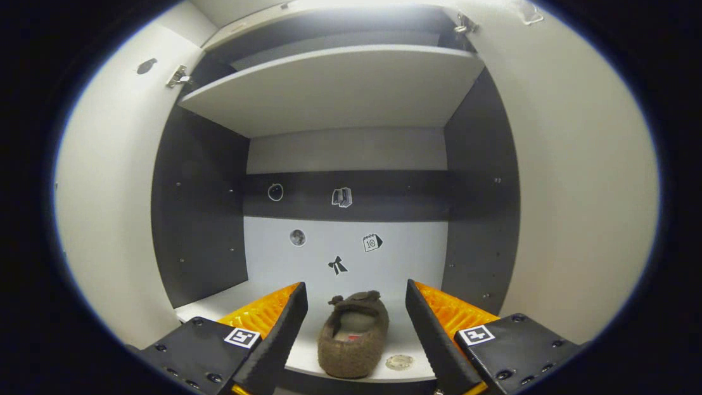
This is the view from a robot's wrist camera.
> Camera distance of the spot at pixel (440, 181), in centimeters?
39.3 cm
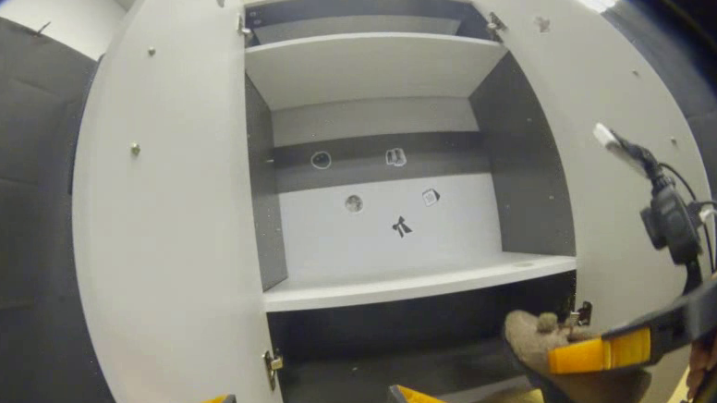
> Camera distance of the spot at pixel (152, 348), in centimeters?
12.2 cm
